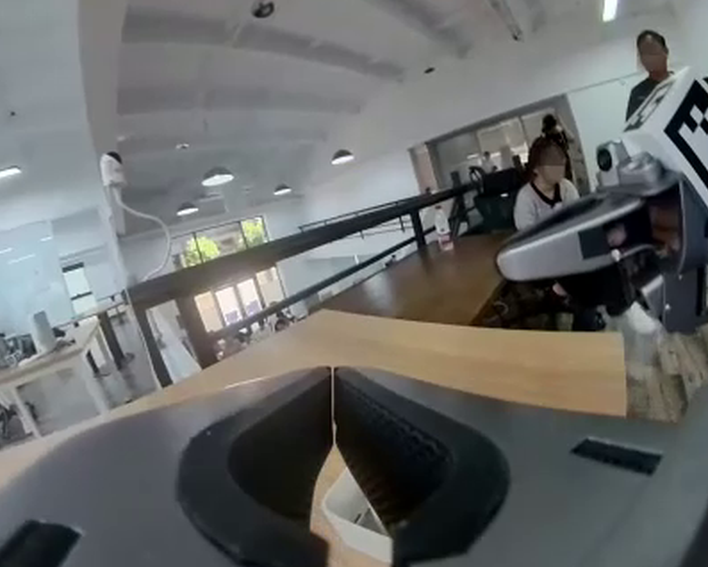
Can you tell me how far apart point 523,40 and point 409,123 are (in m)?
2.769

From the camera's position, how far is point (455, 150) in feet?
17.141

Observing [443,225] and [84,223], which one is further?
[84,223]

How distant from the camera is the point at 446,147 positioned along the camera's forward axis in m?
5.280

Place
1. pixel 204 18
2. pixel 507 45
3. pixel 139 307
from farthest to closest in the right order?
pixel 507 45 > pixel 204 18 > pixel 139 307

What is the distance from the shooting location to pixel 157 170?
4515mm

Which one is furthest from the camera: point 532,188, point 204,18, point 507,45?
point 507,45

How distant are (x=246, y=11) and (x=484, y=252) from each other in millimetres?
3436

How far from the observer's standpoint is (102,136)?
1365mm

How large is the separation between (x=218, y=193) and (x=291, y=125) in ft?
7.875

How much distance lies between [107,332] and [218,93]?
12.557 ft

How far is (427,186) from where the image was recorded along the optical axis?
224.05 inches

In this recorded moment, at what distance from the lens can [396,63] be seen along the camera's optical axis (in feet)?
13.170

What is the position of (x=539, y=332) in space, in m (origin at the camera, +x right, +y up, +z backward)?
(0.345, -0.101, -0.458)

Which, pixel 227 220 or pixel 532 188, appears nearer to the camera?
pixel 532 188

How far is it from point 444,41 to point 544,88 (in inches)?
76.21

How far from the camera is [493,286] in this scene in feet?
2.385

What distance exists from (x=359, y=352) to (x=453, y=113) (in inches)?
218.15

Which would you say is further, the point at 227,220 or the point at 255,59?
the point at 227,220

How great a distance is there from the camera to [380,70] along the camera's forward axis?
4.067 m

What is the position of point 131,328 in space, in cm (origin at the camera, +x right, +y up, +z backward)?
(-398.3, -96.8, -401.5)

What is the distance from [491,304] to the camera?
65.4cm

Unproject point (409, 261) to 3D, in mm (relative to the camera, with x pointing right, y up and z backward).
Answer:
(268, 104, -1288)
